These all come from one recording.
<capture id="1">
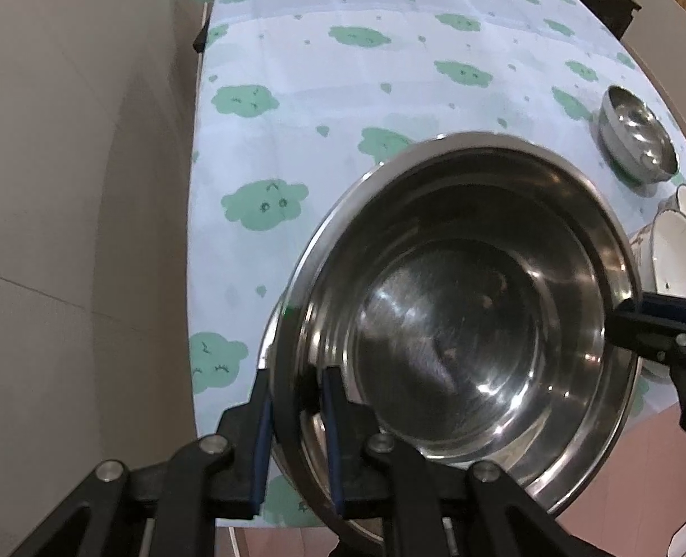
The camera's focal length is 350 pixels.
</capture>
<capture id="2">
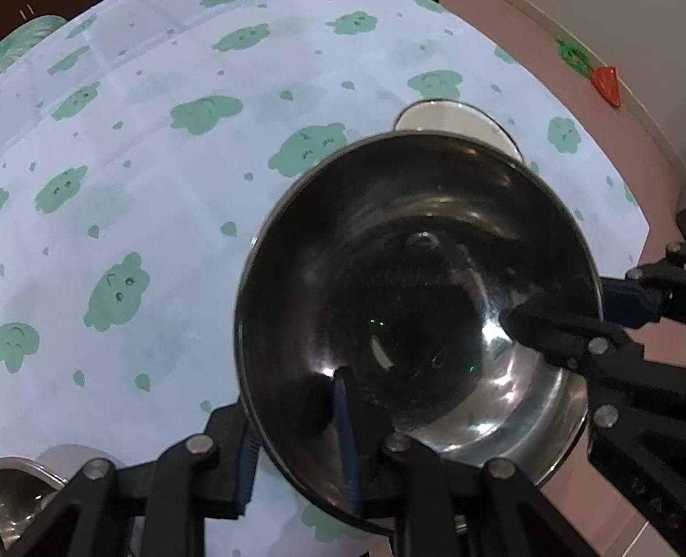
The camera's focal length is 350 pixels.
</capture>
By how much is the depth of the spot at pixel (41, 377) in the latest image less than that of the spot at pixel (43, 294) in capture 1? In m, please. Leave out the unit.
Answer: 0.120
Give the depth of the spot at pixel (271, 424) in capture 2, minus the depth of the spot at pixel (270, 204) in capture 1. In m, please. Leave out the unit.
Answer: -0.172
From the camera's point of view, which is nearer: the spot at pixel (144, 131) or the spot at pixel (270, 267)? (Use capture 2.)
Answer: spot at pixel (270, 267)
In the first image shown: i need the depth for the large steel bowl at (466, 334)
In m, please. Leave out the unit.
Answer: 0.167
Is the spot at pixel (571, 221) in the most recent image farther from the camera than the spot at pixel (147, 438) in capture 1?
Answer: no
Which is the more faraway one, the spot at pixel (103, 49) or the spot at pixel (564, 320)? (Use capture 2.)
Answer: spot at pixel (103, 49)
